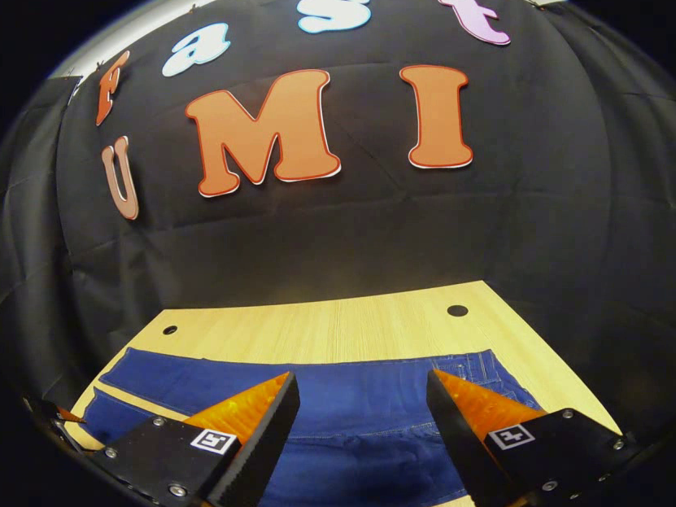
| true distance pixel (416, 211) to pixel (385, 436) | 54.2 centimetres |
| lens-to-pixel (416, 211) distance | 61.1 centimetres |
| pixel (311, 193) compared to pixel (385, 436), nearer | pixel (385, 436) |
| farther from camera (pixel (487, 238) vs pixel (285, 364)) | pixel (487, 238) |
